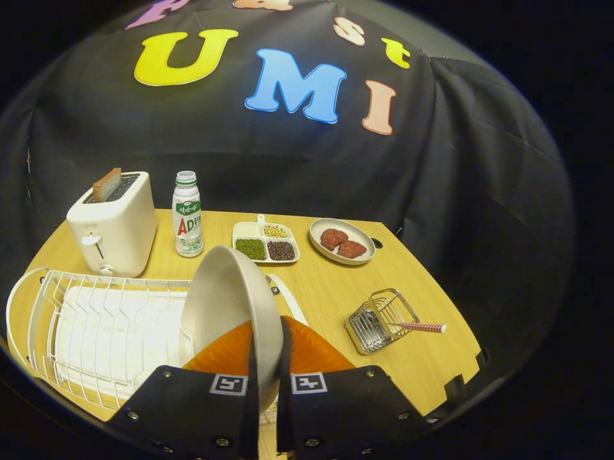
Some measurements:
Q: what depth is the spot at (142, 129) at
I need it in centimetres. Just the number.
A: 41.6
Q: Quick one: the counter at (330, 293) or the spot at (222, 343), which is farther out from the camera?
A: counter at (330, 293)
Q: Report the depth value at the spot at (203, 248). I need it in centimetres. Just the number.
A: 42.0
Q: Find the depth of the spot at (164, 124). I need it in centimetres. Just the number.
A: 44.7
